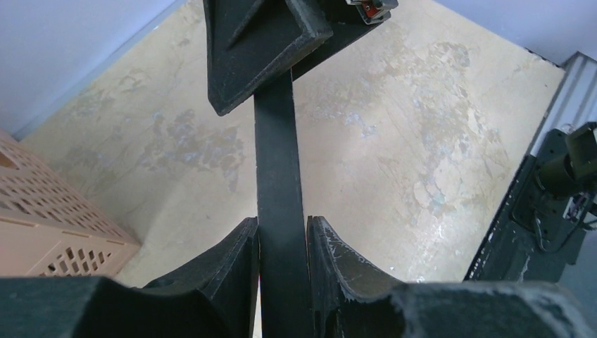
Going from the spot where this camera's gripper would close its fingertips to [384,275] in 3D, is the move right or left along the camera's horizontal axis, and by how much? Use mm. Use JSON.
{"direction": "right", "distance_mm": 28}

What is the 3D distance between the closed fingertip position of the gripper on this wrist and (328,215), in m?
0.332

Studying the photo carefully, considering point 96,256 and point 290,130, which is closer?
point 290,130

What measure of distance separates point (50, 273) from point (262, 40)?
0.346m

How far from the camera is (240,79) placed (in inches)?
5.60

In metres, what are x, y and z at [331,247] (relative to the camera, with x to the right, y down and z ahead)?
(0.009, 0.025, 0.100)

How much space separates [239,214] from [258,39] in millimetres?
371

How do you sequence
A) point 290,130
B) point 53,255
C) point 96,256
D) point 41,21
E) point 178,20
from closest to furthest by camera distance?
point 290,130
point 53,255
point 96,256
point 41,21
point 178,20

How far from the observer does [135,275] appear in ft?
1.421

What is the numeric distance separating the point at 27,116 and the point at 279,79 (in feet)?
1.925

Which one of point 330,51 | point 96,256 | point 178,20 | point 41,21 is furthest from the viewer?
point 178,20

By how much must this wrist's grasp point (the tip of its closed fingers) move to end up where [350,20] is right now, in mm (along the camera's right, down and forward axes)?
(38, -122, 43)

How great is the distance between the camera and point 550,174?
46.8 cm

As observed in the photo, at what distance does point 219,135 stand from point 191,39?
214mm

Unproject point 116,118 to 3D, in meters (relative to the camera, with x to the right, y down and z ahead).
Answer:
(-0.320, -0.091, 0.514)

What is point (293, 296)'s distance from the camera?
0.384 feet

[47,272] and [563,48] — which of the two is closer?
[47,272]

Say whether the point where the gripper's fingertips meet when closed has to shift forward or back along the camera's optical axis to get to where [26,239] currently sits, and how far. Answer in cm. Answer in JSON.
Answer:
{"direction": "forward", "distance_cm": 11.0}

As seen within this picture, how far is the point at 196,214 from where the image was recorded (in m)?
0.466

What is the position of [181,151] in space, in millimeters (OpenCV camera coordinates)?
(-200, -35, 500)

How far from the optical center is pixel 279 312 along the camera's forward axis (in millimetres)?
116

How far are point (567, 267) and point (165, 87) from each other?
28.31 inches

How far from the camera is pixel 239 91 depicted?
0.146m

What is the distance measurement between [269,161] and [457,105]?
0.529m

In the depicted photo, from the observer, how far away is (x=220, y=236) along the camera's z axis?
45.6 cm

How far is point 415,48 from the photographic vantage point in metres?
0.592

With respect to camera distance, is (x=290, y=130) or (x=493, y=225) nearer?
(x=290, y=130)
